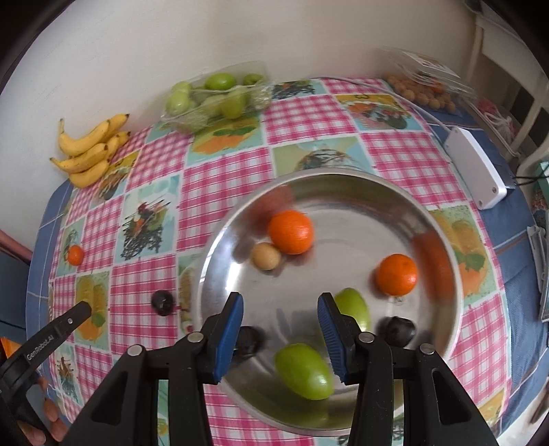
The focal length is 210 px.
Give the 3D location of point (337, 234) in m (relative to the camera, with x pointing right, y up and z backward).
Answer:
(0.057, 0.007, -0.199)

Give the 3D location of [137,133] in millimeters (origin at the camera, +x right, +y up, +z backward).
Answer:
(-327, 249, -359)

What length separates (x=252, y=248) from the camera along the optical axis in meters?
0.19

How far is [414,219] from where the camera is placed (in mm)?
168

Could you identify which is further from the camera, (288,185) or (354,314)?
(288,185)

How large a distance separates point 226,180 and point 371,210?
0.17 metres

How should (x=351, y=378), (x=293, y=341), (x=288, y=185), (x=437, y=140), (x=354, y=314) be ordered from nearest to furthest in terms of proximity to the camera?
(x=351, y=378) → (x=354, y=314) → (x=293, y=341) → (x=288, y=185) → (x=437, y=140)

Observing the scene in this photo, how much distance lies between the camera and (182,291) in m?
0.20

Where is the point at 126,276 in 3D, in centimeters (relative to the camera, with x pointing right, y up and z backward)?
(-19.8, -4.5, -22.1)

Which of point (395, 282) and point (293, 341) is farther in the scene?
point (293, 341)

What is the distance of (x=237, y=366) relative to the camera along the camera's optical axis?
0.504 ft

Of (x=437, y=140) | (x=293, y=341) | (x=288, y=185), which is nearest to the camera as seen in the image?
(x=293, y=341)

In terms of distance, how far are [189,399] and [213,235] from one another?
0.488 feet

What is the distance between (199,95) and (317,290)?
0.33 metres

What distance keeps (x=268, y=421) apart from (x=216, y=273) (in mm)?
134

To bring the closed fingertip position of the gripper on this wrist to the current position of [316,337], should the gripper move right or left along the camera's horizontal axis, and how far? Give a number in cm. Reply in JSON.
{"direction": "right", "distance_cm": 3.2}

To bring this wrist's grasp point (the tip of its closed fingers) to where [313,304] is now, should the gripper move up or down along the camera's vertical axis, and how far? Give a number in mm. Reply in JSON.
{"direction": "down", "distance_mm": 19}

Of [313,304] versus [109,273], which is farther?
[109,273]

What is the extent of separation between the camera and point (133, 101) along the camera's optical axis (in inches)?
11.62

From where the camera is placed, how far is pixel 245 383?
0.14 meters

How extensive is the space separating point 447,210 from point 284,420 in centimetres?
27.0

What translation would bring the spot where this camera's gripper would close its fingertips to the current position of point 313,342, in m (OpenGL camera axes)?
(0.029, -0.051, -0.037)

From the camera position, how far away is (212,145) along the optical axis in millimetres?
273

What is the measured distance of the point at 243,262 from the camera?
0.651 feet

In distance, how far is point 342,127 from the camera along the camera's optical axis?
25.1cm

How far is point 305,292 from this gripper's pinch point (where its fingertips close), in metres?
0.06

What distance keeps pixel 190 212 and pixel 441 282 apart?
0.913ft
